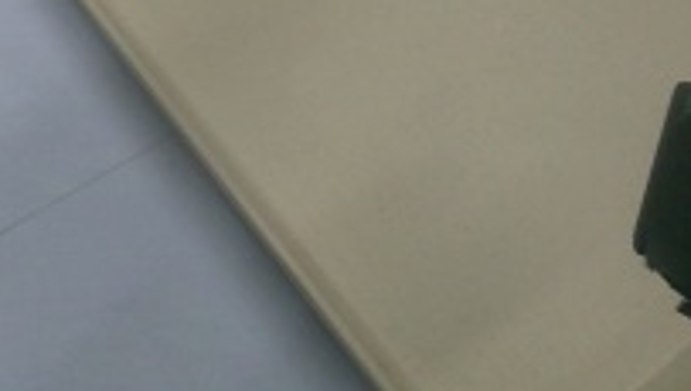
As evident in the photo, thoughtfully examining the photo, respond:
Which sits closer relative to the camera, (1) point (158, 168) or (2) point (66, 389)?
(2) point (66, 389)

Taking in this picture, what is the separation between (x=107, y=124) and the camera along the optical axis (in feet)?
0.59

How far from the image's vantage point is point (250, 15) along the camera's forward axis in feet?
0.65

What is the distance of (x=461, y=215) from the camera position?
182 millimetres

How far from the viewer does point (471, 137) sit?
19.1 centimetres

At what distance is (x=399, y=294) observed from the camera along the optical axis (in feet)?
0.56

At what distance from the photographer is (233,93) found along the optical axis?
0.19 m

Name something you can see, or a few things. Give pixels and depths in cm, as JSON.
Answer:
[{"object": "tray", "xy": [393, 59], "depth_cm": 19.8}]

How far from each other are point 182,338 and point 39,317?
3.3 cm

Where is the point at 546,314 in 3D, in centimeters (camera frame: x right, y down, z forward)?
(4.4, 2.7, 17.5)

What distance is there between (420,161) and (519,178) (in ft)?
0.08

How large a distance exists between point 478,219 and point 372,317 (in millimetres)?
36

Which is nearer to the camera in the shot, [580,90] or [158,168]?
[158,168]

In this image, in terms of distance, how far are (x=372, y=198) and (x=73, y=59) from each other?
0.283 ft

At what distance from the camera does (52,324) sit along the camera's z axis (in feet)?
0.52

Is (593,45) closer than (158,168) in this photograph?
No

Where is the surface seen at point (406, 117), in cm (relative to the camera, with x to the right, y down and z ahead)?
(1.5, -2.0, 19.1)

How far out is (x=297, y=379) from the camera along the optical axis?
0.16 m
